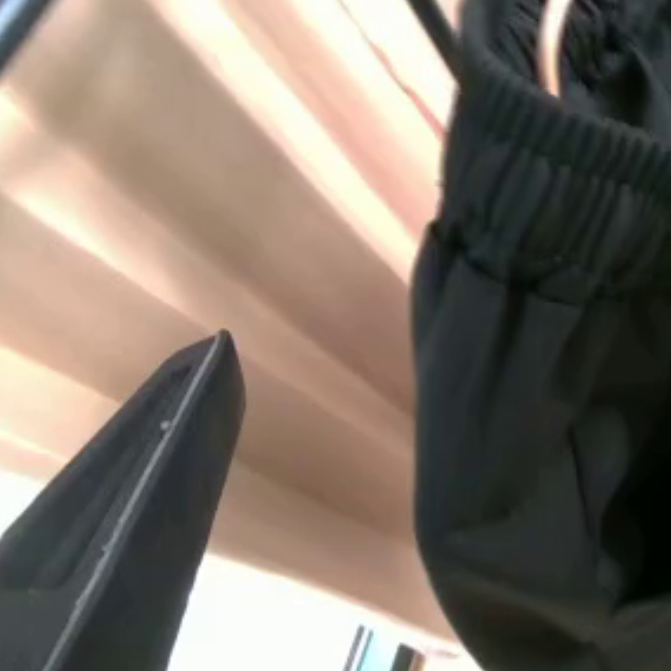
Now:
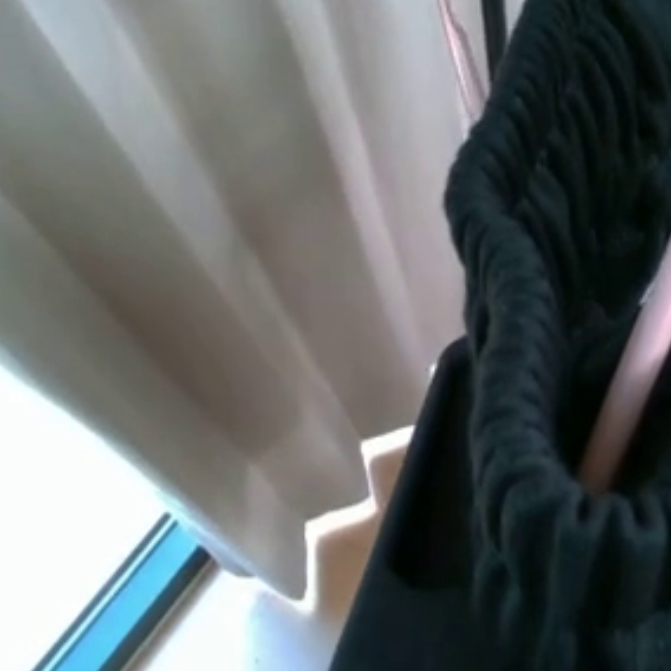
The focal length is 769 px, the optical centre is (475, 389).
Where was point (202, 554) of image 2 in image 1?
[404, 650]
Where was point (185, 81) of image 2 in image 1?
[219, 235]
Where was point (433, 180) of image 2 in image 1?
hidden
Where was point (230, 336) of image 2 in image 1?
[347, 442]
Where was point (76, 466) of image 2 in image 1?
[265, 606]
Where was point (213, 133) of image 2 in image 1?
[261, 269]
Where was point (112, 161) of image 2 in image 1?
[184, 331]
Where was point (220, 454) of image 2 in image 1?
[381, 552]
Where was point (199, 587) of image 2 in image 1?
out of view
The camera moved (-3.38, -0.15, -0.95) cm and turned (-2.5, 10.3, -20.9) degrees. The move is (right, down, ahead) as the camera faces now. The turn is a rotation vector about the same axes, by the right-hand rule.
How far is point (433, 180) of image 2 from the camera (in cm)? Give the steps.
Match in image 1: hidden, so can't triangulate
Depth by eye: about 100.7 cm
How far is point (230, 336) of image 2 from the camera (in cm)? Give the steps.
Match in image 1: (347, 442)
Lens distortion: small
Corrected for the turn = (347, 442) rotated by (2.5, -10.3, 20.9) degrees = (197, 333)
Parallax in x = 197 - 230 = -33 px
Pixels from centre = 197 - 475 = -278 px
Depth = (focal length * move right - pixels from centre * move ahead) / parallax = (769 * (-3.38) - (-278) * (-0.95)) / (-33) = (-2599.22 - 264.1) / (-33) = -2863.32 / (-33) = 86.8 cm
